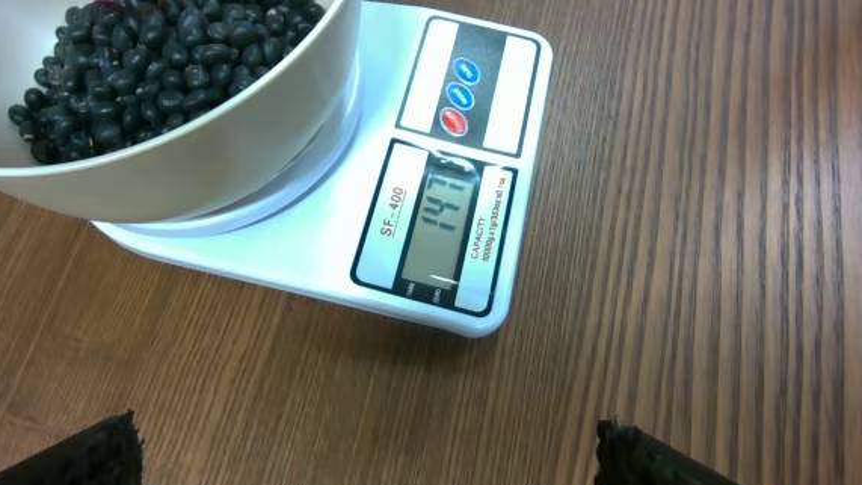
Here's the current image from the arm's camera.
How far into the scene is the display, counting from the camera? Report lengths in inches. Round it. 8 inches
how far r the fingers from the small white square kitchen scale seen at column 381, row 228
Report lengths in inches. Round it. 5 inches
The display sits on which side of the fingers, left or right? Right
